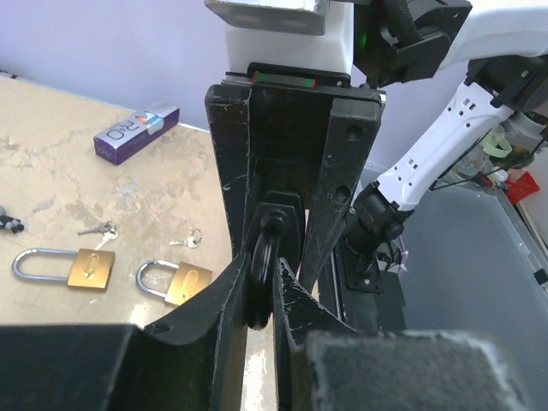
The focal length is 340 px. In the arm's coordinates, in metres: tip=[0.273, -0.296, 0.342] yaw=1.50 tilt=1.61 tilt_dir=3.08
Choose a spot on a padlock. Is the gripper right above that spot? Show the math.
Padlock: pixel (90, 271)
Going straight down, the gripper lands at: (261, 263)
Gap right in the picture: about -0.158 m
Gap up in the picture: about 0.161 m (as if seen from straight overhead; perspective puts the point's pixel below the landing spot)
Picture right, in the arm's axes = (cos(yaw), sin(yaw)) = (cos(1.50), sin(1.50)) = (0.071, 0.997)
Picture up, in the arm's axes = (-sin(yaw), cos(yaw)) = (-0.997, 0.071)
Move = gap right * picture right + gap up * picture up = -0.158 * (0.071, 0.997) + 0.161 * (-0.997, 0.071) = (-0.172, -0.146) m
Target = tip + move = (0.273, -0.296) + (-0.172, -0.146) = (0.101, -0.442) m
Length of the move = sqrt((-0.172)^2 + (-0.146)^2) = 0.226 m
Lined up (within 0.02 m)? 0.226 >= 0.02, so no
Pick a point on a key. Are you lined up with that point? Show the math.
Key: pixel (109, 235)
Going straight down, the gripper lands at: (261, 263)
Gap right in the picture: about -0.158 m
Gap up in the picture: about 0.231 m
Picture right, in the arm's axes = (cos(yaw), sin(yaw)) = (cos(1.50), sin(1.50)) = (0.071, 0.997)
Picture up, in the arm's axes = (-sin(yaw), cos(yaw)) = (-0.997, 0.071)
Move = gap right * picture right + gap up * picture up = -0.158 * (0.071, 0.997) + 0.231 * (-0.997, 0.071) = (-0.242, -0.141) m
Target = tip + move = (0.273, -0.296) + (-0.242, -0.141) = (0.031, -0.437) m
Length of the move = sqrt((-0.242)^2 + (-0.141)^2) = 0.280 m
Lined up (within 0.02 m)? 0.280 >= 0.02, so no
